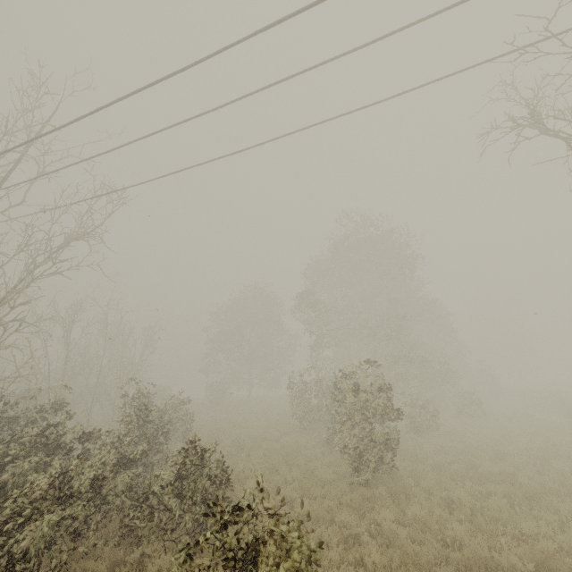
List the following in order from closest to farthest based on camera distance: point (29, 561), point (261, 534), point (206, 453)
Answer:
point (261, 534) < point (29, 561) < point (206, 453)

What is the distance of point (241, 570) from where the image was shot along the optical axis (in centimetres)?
367

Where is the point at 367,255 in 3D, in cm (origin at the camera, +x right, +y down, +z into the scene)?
(707, -266, 2472)

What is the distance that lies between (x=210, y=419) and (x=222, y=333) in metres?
12.0

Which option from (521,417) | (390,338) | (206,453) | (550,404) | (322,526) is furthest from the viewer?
(550,404)

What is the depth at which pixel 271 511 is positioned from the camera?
395 centimetres

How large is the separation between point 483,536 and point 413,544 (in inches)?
78.0

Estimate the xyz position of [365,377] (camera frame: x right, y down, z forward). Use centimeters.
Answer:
(284, 329, 1026)

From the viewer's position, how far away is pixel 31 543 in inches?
200

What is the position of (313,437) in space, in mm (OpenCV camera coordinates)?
(1635, 9087, 17156)

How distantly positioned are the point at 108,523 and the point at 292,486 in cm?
534

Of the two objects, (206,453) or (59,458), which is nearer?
(206,453)

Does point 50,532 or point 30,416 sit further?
point 30,416

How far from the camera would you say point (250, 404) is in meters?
31.9

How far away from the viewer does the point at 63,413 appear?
428 inches

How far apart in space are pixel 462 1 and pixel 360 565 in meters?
12.1

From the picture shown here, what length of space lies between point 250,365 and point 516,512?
28.7 meters

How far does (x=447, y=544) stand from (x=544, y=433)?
1538cm

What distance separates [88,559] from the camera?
6.18m

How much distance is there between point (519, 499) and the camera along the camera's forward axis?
28.3 feet

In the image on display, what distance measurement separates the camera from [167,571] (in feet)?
19.2

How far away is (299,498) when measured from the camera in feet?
30.0

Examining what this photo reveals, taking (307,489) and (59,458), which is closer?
(59,458)
